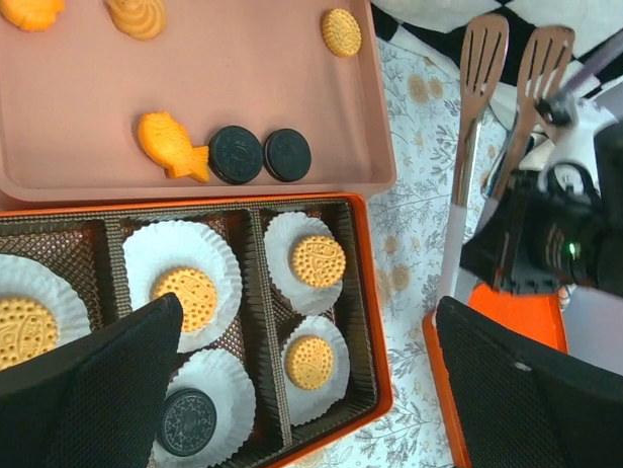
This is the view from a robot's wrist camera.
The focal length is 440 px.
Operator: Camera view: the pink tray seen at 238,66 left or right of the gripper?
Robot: left
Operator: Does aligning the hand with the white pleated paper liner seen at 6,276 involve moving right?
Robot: no
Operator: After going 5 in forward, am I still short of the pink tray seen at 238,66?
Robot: yes
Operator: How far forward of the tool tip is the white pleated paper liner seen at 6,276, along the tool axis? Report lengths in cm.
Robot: 7.4
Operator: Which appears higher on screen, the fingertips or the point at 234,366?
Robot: the fingertips
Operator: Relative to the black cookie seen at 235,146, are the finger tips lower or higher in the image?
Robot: lower
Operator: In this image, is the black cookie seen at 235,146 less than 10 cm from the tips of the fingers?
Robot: no
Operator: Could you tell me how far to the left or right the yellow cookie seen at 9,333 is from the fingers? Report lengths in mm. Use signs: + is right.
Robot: -182
